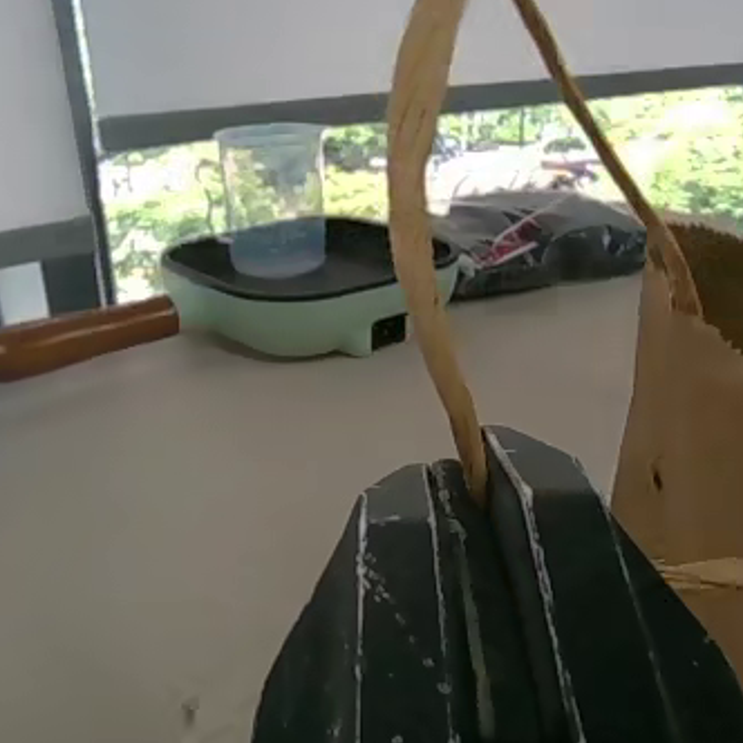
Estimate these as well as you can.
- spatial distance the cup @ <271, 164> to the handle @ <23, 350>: 201 mm
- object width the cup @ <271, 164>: 65 mm
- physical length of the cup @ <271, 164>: 99 mm
